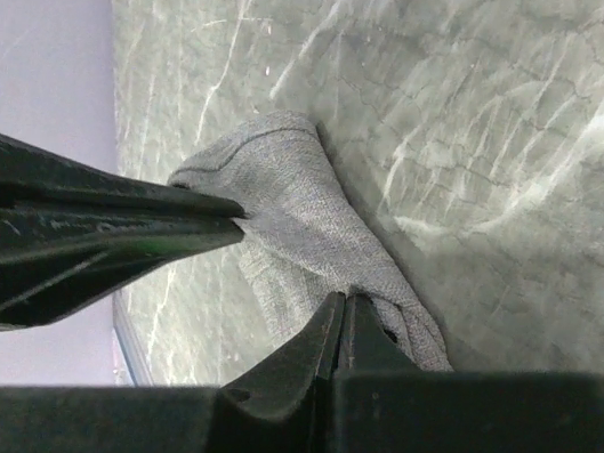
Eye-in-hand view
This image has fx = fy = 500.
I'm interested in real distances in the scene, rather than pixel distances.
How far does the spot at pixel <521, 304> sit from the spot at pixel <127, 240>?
approximately 110 millimetres
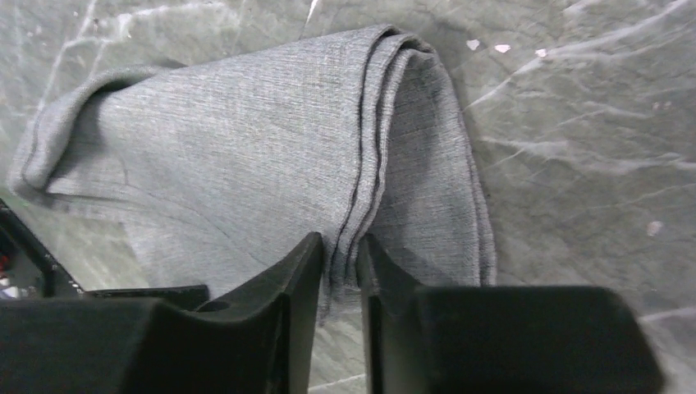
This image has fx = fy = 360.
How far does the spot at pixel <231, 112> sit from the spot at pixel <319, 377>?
approximately 171 millimetres
